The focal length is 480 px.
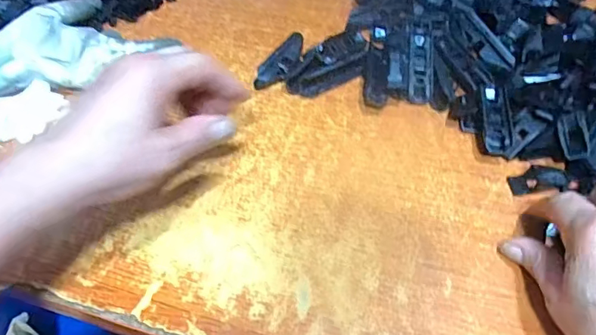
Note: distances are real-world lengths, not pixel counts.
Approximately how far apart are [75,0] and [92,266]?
0.30 metres

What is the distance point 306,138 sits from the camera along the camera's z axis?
0.40m

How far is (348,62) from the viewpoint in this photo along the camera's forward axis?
434 millimetres

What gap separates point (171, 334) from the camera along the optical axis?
301 millimetres

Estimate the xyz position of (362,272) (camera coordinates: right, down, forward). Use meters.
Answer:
(0.043, 0.070, 0.323)

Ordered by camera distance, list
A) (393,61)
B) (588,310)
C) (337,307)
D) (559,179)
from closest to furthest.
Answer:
(588,310) < (337,307) < (559,179) < (393,61)

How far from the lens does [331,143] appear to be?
398 mm

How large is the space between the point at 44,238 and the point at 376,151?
257 millimetres

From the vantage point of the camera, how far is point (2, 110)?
1.372 ft

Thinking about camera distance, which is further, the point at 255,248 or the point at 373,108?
the point at 373,108

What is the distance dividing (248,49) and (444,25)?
19.1 centimetres

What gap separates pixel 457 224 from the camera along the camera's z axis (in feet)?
1.13

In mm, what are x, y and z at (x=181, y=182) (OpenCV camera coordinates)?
(-91, 11, 375)

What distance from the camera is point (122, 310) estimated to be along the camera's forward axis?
310 millimetres

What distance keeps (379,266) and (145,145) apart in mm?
171

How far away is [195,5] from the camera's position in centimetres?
53.3

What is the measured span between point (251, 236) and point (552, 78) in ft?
0.96

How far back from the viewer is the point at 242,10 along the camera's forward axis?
20.62 inches

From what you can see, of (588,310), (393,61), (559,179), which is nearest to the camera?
(588,310)

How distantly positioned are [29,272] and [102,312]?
0.212ft

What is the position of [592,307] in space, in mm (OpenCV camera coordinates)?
(149, 70, 242)

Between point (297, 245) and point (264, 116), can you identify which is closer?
point (297, 245)

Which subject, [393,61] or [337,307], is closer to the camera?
[337,307]
